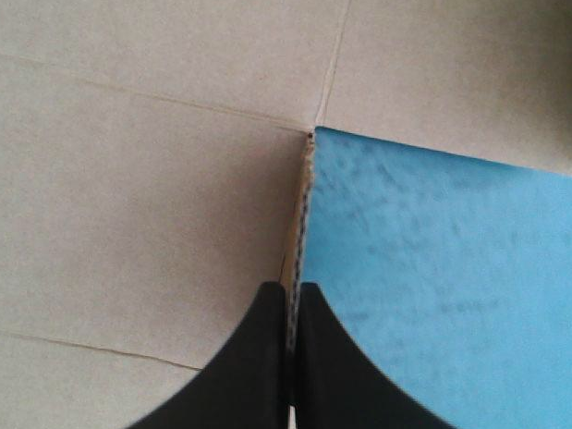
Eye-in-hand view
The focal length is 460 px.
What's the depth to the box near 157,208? 178 millimeters.
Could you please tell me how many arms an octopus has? Eight arms
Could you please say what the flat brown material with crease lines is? Cardboard
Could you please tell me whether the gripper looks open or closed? Closed, or nearly closed
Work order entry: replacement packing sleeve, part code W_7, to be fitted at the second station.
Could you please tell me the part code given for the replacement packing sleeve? The part code for the replacement packing sleeve is W_7.
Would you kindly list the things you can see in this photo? Creased cardboard, a blue surface, black gripper fingers
